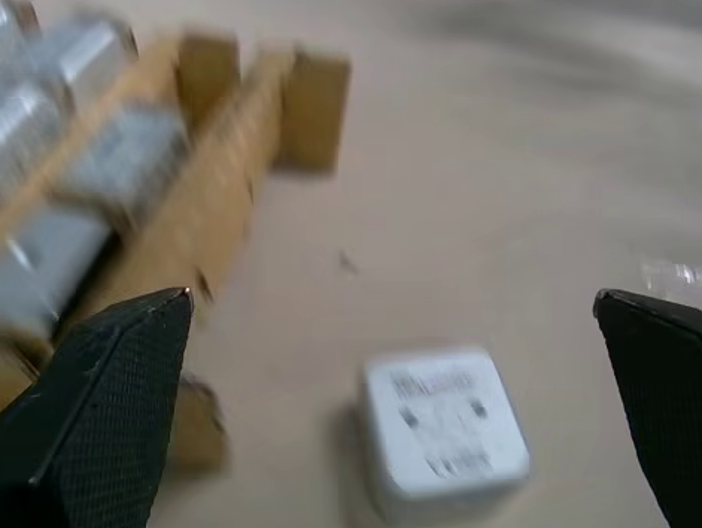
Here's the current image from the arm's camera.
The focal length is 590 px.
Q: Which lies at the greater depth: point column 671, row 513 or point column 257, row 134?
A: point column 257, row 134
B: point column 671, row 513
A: A
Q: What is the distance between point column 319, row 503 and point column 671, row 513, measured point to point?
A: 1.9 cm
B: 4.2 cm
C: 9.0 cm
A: C
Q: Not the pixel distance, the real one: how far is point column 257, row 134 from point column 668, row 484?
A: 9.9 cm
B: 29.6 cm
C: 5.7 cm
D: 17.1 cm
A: D
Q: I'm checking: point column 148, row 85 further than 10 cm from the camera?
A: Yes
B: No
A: A
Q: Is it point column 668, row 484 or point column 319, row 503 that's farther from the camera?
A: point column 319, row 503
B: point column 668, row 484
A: A
